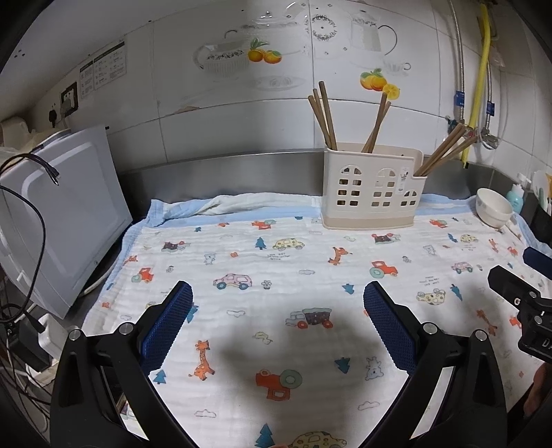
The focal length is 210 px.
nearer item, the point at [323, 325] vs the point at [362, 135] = The point at [323, 325]
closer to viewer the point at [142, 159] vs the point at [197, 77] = The point at [197, 77]
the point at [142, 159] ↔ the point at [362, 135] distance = 504 mm
